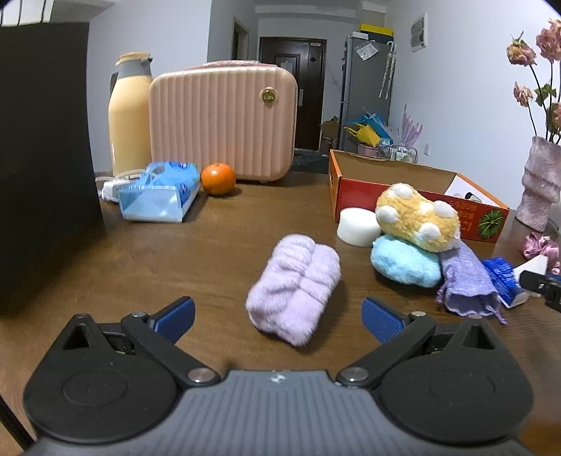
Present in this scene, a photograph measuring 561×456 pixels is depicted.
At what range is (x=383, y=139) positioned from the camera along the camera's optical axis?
2174 mm

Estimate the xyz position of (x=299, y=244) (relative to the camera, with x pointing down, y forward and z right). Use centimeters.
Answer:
(0.9, 22.5, 1.7)

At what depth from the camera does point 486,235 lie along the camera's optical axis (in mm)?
360

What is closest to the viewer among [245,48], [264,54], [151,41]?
[151,41]

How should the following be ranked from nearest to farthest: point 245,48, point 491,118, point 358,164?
point 358,164
point 491,118
point 245,48

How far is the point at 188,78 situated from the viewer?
42.1 cm

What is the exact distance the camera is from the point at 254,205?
43.1 cm

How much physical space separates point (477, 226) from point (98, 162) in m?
3.861

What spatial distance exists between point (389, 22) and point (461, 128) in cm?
233.1

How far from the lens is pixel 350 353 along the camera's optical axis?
188 millimetres

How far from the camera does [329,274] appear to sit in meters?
0.208

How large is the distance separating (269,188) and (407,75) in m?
2.379

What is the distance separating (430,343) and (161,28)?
325.6cm

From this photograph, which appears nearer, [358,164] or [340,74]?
[358,164]

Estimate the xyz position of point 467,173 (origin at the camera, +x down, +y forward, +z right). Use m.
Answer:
(-0.329, 1.132, 1.025)

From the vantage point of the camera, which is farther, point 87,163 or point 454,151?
point 454,151

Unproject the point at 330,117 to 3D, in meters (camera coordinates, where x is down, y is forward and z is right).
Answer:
(-2.110, 4.352, 0.932)

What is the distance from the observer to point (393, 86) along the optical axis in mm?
2417

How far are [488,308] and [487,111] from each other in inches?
49.73

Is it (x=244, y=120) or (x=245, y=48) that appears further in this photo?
(x=245, y=48)

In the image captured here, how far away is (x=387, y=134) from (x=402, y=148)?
17.50 inches

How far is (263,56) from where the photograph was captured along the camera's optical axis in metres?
3.905

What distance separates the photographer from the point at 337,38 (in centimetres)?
355.4
